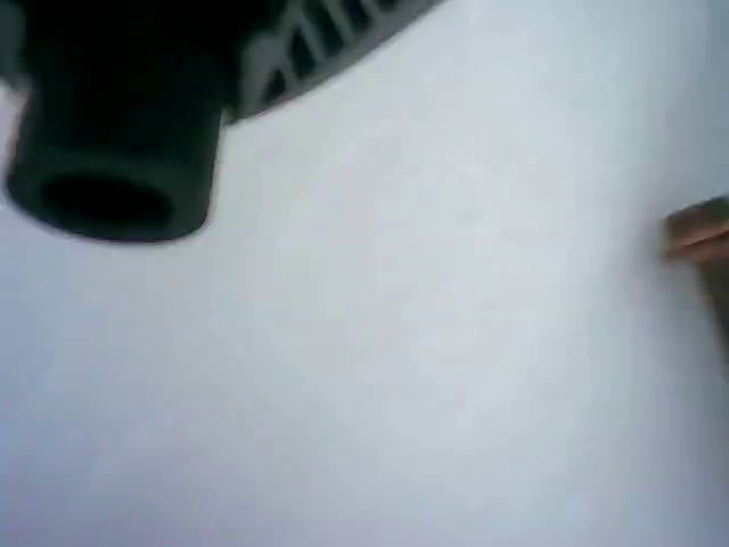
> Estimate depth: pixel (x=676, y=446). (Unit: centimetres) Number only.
22.9
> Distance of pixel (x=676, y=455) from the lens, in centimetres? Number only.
22.9
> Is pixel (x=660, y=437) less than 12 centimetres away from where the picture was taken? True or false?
False.
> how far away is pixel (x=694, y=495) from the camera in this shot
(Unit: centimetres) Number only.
22.9
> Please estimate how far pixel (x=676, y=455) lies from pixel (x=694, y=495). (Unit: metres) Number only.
0.020
